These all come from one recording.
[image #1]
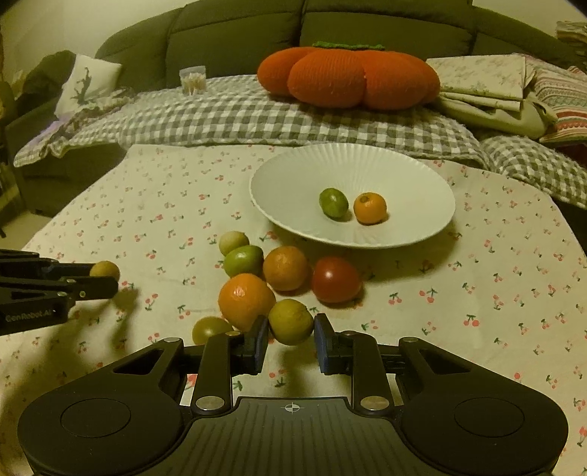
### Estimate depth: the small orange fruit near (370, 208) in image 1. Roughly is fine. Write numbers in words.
Twenty-six centimetres

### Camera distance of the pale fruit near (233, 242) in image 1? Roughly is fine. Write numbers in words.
Twenty-four centimetres

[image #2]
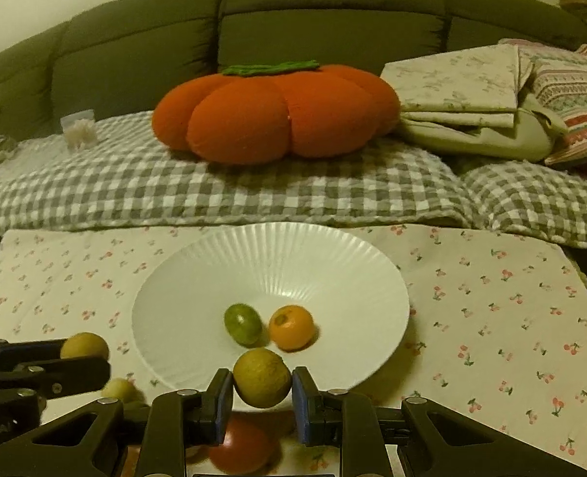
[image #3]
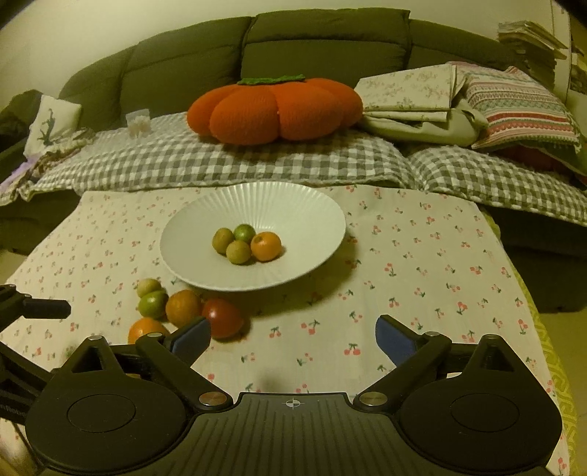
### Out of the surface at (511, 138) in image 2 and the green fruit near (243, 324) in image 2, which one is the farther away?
The surface at (511, 138) in image 2

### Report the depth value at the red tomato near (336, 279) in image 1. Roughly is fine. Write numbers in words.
Twenty centimetres

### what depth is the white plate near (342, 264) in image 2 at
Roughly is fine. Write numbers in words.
Thirty-two centimetres

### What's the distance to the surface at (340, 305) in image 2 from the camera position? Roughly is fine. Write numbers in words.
Twenty-nine centimetres

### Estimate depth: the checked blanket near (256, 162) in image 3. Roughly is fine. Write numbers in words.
Forty-five centimetres

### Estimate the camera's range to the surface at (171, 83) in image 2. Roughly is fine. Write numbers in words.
Eighty-seven centimetres

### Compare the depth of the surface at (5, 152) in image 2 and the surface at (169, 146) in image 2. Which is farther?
The surface at (5, 152) in image 2

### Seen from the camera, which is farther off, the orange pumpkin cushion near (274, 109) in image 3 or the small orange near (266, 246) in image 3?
The orange pumpkin cushion

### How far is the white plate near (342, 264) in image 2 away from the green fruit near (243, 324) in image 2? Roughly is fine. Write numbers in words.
Ten centimetres

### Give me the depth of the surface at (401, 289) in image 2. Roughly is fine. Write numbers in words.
Twenty-six centimetres

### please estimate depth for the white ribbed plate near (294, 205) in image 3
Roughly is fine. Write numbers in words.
Thirty-five centimetres

